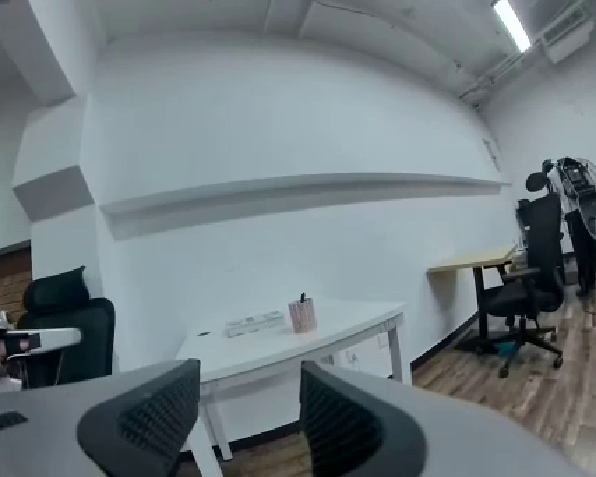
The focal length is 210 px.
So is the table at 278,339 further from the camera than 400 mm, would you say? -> yes
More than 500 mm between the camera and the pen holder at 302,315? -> yes
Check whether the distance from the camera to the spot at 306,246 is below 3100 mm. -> yes
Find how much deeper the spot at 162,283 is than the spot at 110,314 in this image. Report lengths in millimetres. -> about 373 mm
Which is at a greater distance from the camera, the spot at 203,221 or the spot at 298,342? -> the spot at 203,221
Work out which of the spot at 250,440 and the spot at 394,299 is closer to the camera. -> the spot at 250,440
